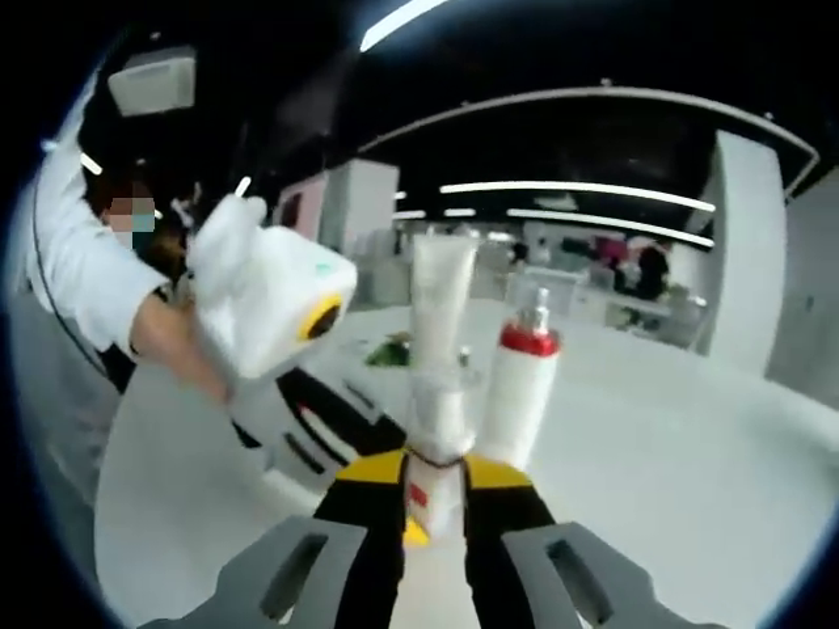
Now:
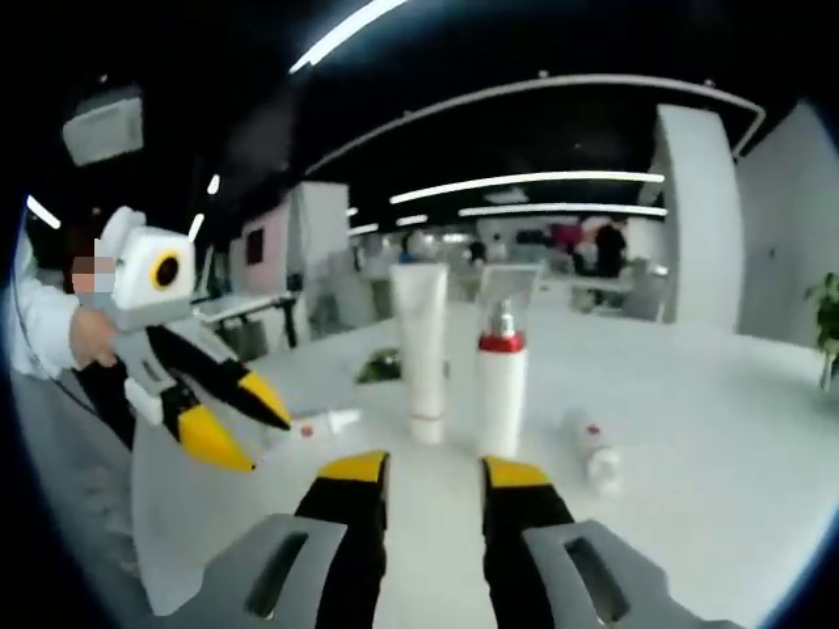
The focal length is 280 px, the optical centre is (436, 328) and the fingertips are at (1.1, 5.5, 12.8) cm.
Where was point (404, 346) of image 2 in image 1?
[417, 326]
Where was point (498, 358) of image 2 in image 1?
[523, 358]
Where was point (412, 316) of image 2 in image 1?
[429, 294]
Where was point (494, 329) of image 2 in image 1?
[523, 323]
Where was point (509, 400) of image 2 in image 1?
[528, 405]
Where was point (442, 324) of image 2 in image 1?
[462, 307]
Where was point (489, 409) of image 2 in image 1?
[505, 411]
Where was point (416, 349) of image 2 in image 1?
[430, 330]
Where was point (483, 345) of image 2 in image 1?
[506, 340]
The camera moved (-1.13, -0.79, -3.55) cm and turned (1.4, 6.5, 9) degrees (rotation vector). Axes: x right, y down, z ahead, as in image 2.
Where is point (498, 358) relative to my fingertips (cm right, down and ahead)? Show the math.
In image 1: (523, 358)
Lens distortion: small
Without the rotation = (523, 358) rotated by (-1.4, -6.5, -9) degrees = (494, 353)
Disparity in y = 353 − 358 = -5 px, too small to triangulate
Depth by eye ≈ 21.7 cm
Right of the camera ≈ 5.0 cm
Down from the camera ≈ 2.4 cm
From the fingertips = (right, down, depth) − fingertips = (5.0, 2.4, 21.7) − (1.1, 5.5, 12.8) = (3.9, -3.1, 8.9) cm
Between the fingers? no
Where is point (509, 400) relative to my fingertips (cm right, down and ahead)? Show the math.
In image 1: (528, 405)
Lens distortion: small
Without the rotation = (528, 405) rotated by (-1.4, -6.5, -9) degrees = (506, 397)
Disparity in x = 506 − 509 = -3 px, too small to triangulate
Depth by eye ≈ 22.2 cm
Right of the camera ≈ 6.1 cm
Down from the camera ≈ 6.0 cm
From the fingertips = (right, down, depth) − fingertips = (6.1, 6.0, 22.2) − (1.1, 5.5, 12.8) = (5.0, 0.5, 9.4) cm
Between the fingers? no
